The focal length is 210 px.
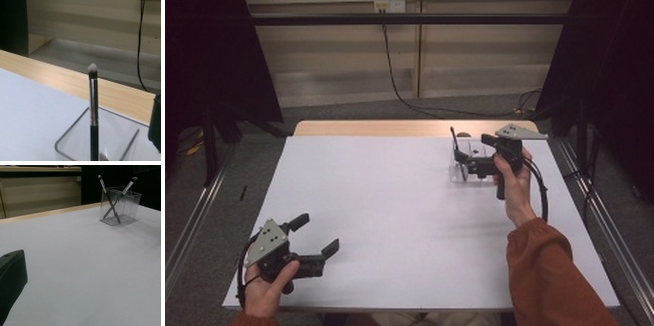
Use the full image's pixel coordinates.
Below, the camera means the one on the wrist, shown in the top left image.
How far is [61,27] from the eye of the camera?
155.1cm

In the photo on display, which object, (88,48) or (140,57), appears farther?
(88,48)

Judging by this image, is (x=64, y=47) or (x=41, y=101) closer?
(x=41, y=101)

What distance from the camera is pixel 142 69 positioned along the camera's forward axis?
1.61m

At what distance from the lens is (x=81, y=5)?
4.618 ft

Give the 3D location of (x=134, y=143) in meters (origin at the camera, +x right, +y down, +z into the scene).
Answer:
(0.039, 0.048, 0.170)

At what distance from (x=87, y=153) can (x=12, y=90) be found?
0.758 feet

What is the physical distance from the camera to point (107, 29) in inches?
55.92

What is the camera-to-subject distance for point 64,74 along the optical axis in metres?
0.46

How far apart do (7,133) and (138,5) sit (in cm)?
118.3

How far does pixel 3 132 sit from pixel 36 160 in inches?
2.80

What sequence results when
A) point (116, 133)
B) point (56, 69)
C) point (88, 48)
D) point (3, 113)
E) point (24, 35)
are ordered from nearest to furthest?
point (116, 133) < point (3, 113) < point (56, 69) < point (24, 35) < point (88, 48)

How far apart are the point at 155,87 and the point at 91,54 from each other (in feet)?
1.70

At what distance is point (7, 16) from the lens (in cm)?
113.1

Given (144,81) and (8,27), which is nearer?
(8,27)

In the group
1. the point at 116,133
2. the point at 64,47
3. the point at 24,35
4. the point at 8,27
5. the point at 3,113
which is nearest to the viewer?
the point at 116,133

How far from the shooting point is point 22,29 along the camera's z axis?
1.29 meters

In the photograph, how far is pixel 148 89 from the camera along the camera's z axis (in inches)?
62.20

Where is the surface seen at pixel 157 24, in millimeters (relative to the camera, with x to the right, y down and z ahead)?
(418, -313, 1308)

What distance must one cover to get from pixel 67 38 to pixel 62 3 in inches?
9.78

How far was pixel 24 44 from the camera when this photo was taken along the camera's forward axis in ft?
4.46

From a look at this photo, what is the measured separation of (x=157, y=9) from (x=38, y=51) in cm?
107.7

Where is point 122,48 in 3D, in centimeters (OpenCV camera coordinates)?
(26.1, -20.4, 145.0)
